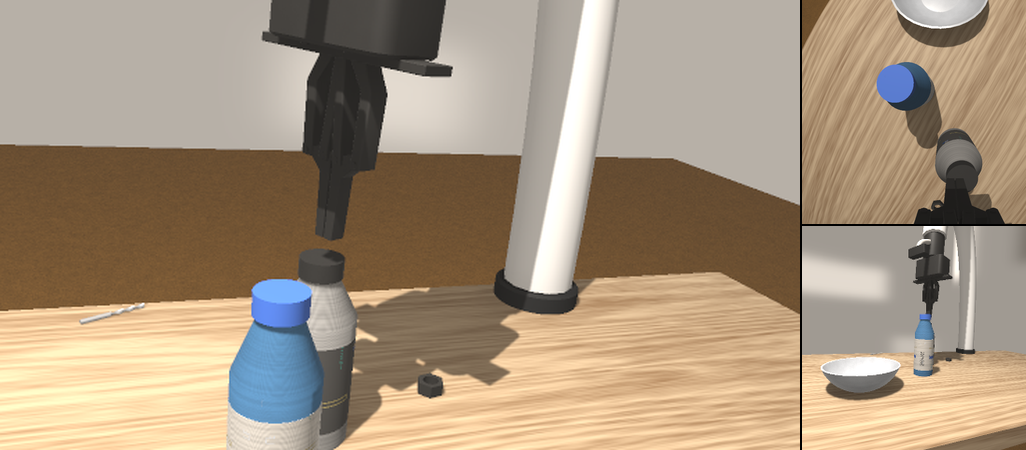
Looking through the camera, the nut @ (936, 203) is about 30.6 cm away.
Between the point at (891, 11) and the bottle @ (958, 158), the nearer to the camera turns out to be the bottle @ (958, 158).
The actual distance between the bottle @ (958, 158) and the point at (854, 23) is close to 27.6 cm.
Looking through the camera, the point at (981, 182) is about 30.3 cm away.
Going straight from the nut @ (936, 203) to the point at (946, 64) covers 22.7 cm.
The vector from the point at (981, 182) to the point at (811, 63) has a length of 36.9 cm.
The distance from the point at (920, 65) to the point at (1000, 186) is 24.2 cm.
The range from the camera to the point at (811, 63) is 33.0 cm.
